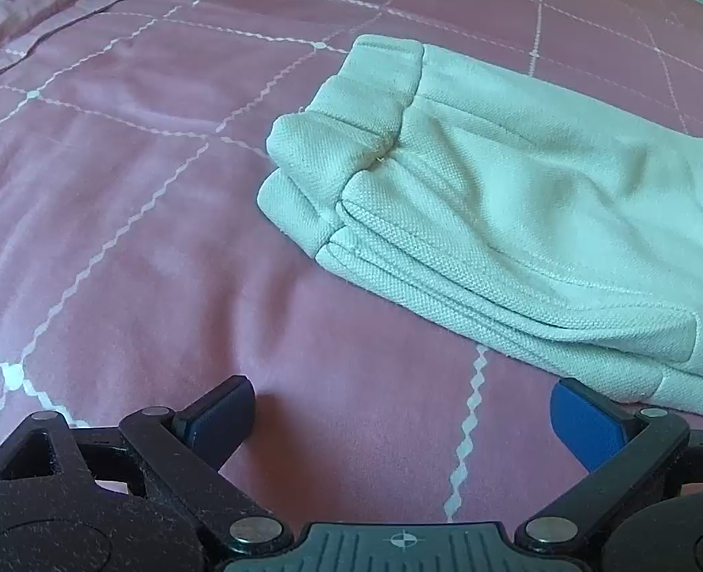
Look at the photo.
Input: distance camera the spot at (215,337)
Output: 0.166 m.
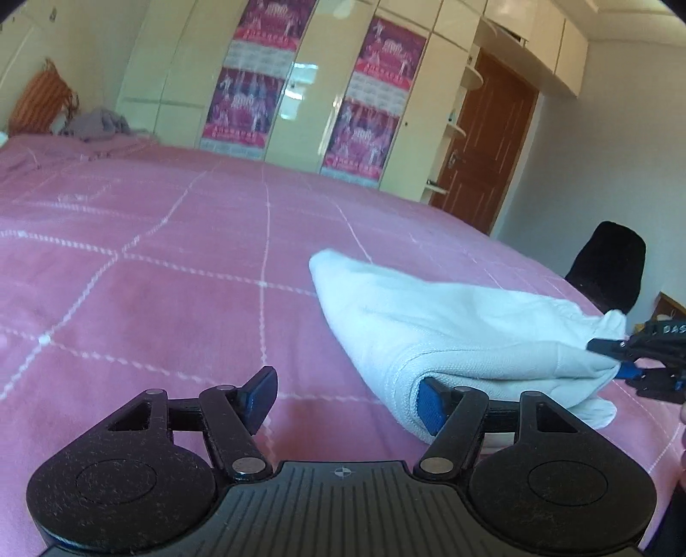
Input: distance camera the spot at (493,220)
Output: 3.016 m.
